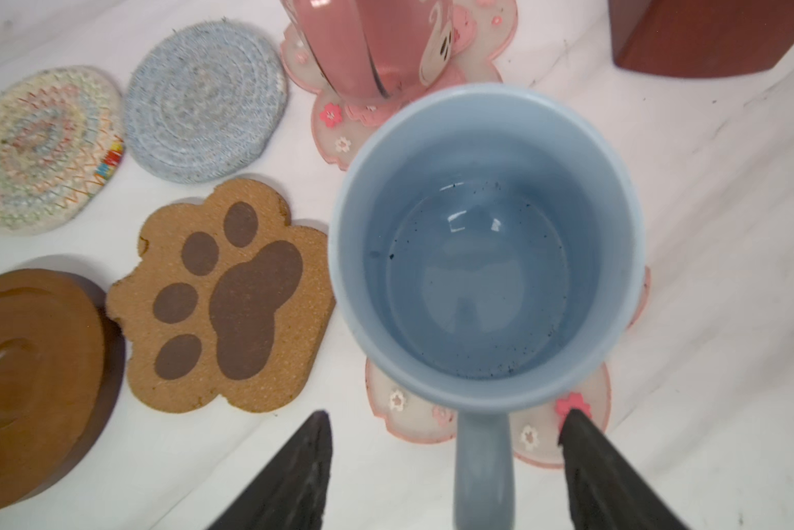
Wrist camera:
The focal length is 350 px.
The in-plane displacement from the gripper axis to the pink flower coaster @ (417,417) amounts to 11 millimetres to the left and 63 millimetres down.
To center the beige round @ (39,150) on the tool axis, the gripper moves 248 millimetres to the left and 35 millimetres up.
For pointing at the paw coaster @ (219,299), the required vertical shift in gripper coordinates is down.
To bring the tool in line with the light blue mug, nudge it right.
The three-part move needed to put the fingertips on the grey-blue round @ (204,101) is 146 millimetres to the left, 59 millimetres up and 166 millimetres forward.
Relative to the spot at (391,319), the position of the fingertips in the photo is lower.
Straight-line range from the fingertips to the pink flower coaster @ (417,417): 81 millimetres.
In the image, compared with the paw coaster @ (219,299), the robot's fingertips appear lower.
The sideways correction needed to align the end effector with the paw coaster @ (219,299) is 117 millimetres to the left.
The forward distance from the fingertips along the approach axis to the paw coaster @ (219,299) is 88 millimetres.
